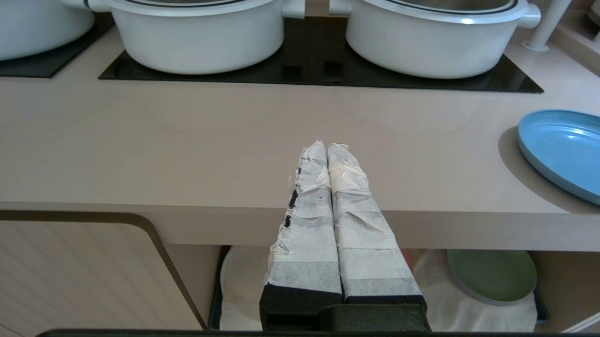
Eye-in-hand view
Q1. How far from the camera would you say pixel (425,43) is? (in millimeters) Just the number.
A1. 526

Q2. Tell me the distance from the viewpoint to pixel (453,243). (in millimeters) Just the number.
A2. 411

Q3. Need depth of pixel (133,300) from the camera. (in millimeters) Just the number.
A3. 539

